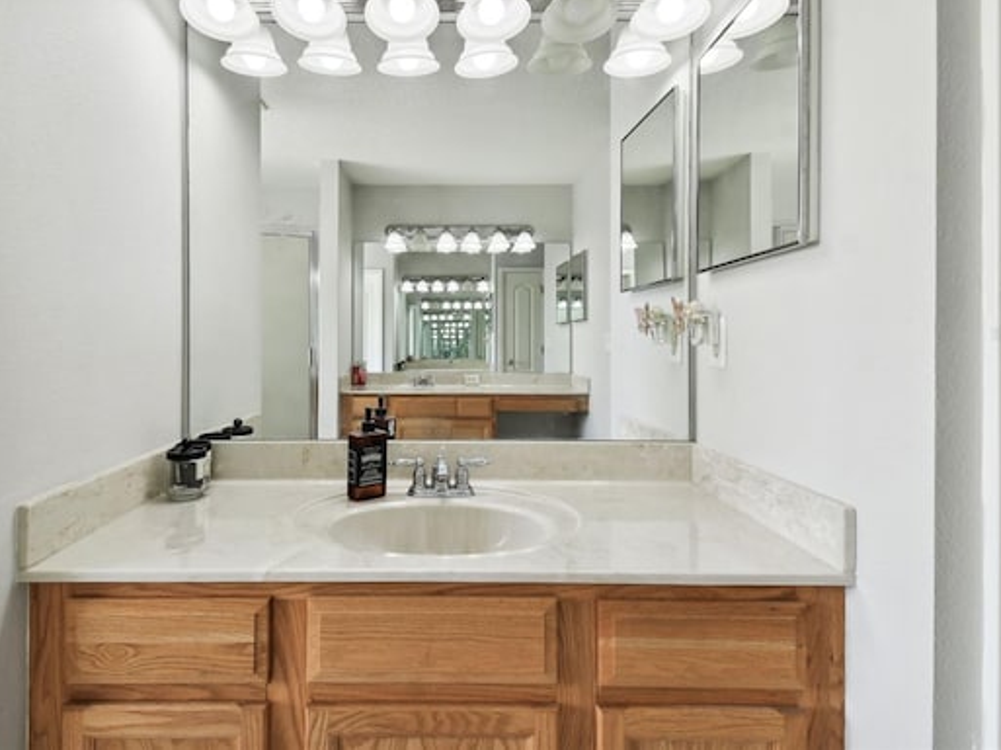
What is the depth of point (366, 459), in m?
1.36
